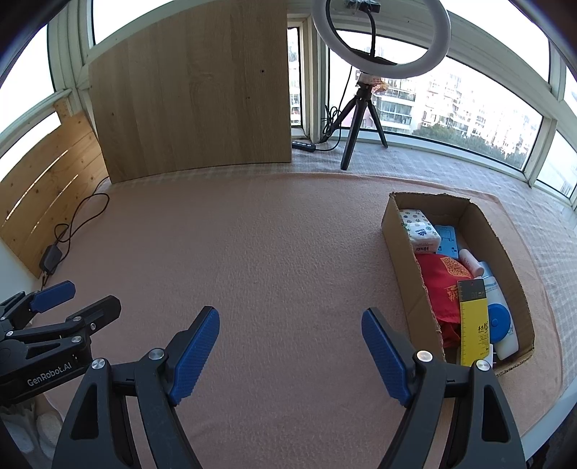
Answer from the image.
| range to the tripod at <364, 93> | 35.8 centimetres |
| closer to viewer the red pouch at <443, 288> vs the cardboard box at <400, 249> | The red pouch |
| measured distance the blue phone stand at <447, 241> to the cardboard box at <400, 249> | 10.5 centimetres |
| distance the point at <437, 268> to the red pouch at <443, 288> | 3.4 centimetres |
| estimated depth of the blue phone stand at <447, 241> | 27.4 centimetres |
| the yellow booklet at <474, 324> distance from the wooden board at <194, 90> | 60.6 centimetres |
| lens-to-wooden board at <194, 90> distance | 34.8 centimetres |
